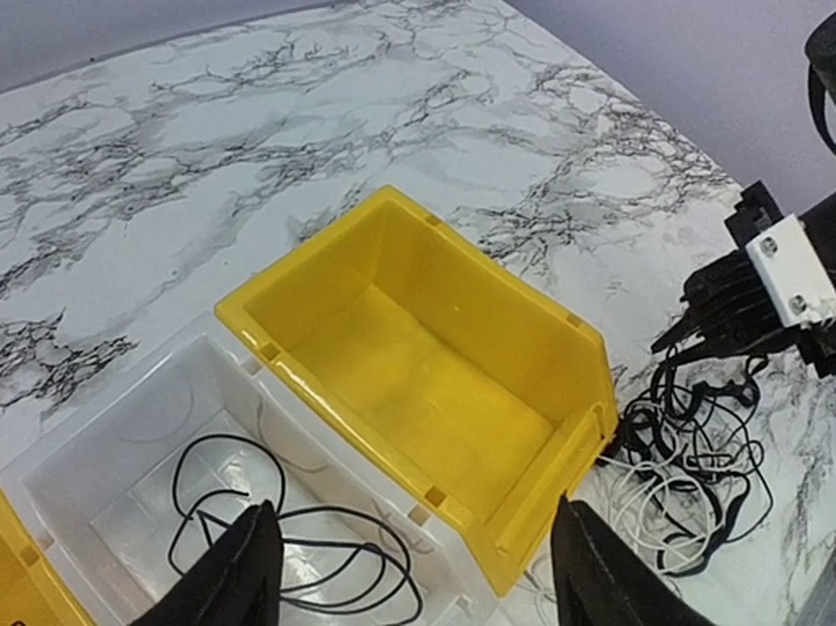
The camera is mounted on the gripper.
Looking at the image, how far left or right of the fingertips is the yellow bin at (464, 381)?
For the yellow bin at (464, 381): 0.029 metres right.

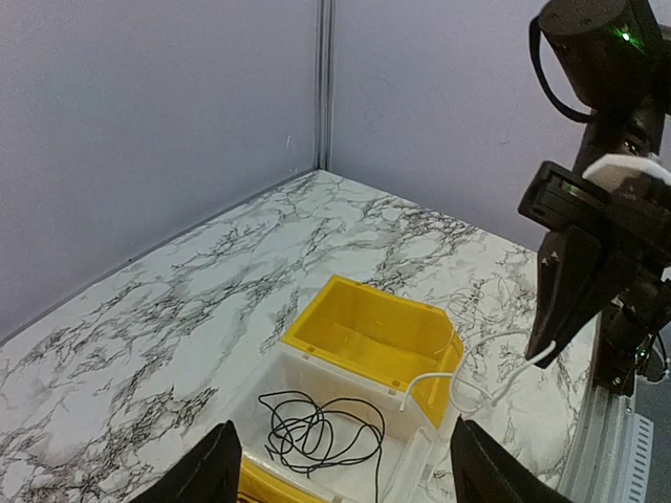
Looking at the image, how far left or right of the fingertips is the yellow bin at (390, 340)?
For the yellow bin at (390, 340): 0.059 metres right.

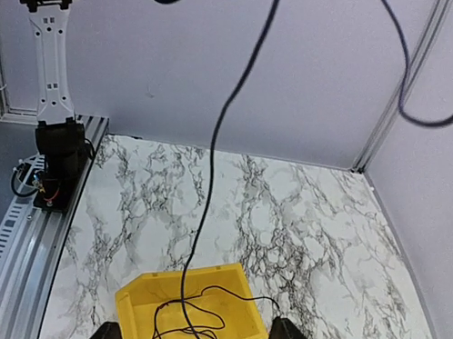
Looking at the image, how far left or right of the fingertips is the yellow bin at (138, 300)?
For the yellow bin at (138, 300): 0.079 metres left.

